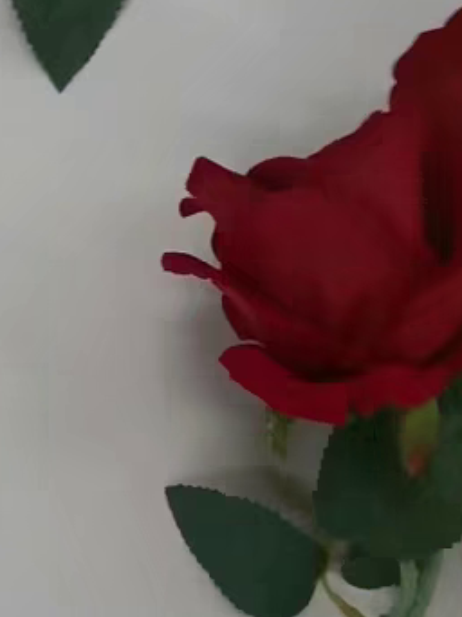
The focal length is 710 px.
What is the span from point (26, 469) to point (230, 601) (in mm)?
74

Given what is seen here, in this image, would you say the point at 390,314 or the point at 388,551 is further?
the point at 388,551

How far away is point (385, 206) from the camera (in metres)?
0.150

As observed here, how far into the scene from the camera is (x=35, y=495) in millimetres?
210

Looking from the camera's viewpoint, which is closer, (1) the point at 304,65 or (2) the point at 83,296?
(2) the point at 83,296

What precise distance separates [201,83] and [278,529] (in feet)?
0.472

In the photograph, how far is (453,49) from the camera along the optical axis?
17.8 centimetres

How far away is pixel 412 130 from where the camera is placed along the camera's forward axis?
15.1 cm

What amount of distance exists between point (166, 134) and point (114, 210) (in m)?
0.030

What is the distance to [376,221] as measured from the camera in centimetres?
15.0

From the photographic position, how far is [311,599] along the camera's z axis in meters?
0.215

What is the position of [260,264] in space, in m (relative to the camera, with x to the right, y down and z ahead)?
(0.007, -0.010, 0.161)

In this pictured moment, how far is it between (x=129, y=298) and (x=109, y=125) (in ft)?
0.183

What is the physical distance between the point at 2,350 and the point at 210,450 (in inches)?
2.76

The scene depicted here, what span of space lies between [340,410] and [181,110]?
0.404 feet

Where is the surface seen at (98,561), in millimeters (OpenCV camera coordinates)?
(-40, 77, 209)

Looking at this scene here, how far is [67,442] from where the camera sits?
0.214 m

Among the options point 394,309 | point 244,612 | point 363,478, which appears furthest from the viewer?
point 244,612

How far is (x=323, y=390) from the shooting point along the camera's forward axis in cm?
15.8

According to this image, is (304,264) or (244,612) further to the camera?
(244,612)

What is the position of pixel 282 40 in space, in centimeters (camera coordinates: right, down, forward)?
(1.7, -8.8, 24.3)

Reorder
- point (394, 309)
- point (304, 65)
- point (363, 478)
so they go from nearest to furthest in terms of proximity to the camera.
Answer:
point (394, 309), point (363, 478), point (304, 65)

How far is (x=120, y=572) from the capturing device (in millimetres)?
209
